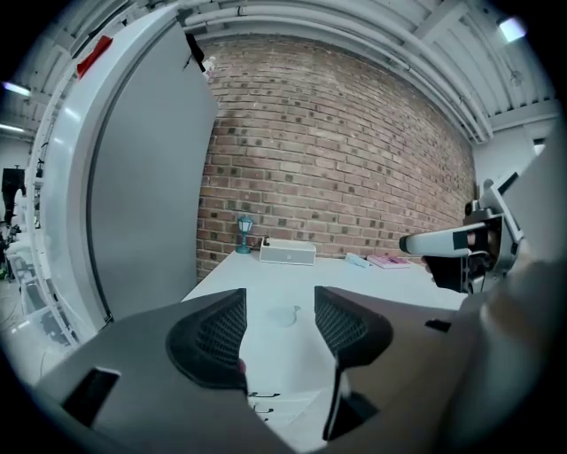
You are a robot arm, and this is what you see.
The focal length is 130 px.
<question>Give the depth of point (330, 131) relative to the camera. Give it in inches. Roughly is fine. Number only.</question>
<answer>26</answer>
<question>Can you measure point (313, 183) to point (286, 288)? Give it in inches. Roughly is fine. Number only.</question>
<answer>21</answer>
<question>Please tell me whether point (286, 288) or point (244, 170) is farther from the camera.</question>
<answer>point (244, 170)</answer>
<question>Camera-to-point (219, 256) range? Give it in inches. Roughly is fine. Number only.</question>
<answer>27</answer>
